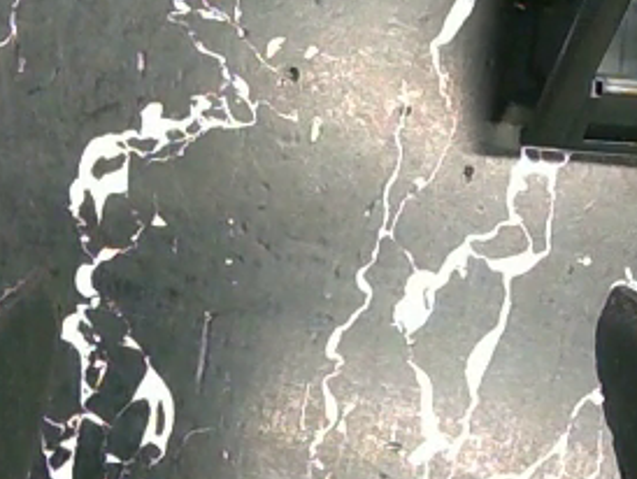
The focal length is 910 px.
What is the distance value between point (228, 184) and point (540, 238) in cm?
10.2

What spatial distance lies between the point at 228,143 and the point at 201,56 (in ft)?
0.09

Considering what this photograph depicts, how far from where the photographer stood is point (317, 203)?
287mm

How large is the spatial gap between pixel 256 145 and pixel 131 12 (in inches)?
2.20

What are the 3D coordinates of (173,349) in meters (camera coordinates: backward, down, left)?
(-0.286, 0.034, 0.045)

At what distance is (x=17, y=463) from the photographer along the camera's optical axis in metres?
0.14

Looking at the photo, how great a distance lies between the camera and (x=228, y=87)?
11.10 inches

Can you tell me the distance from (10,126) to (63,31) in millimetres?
33

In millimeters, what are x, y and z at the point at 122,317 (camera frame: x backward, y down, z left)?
(-284, 24, 60)

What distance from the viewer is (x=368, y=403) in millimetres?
293

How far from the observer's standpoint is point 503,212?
11.53 inches

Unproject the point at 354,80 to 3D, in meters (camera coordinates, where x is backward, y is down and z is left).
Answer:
(-0.285, -0.050, -0.011)

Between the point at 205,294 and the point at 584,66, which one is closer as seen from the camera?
the point at 584,66

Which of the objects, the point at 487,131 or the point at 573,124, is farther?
the point at 487,131

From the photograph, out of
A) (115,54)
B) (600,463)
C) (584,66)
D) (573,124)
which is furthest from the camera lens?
(600,463)

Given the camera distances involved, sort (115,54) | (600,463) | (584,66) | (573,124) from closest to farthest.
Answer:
(584,66), (573,124), (115,54), (600,463)

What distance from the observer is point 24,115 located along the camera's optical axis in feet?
0.91

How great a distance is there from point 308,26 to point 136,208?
0.255ft

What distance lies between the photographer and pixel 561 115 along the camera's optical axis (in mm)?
253

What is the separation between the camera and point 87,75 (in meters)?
0.28

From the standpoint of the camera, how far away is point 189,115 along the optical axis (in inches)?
11.08
